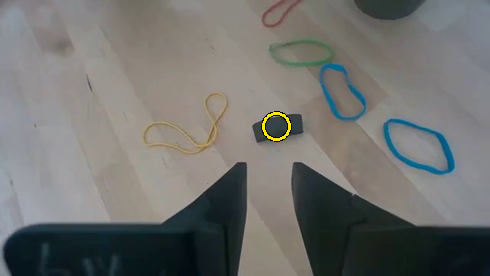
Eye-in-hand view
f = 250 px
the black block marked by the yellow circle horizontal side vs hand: Right
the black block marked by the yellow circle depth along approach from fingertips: 154 mm
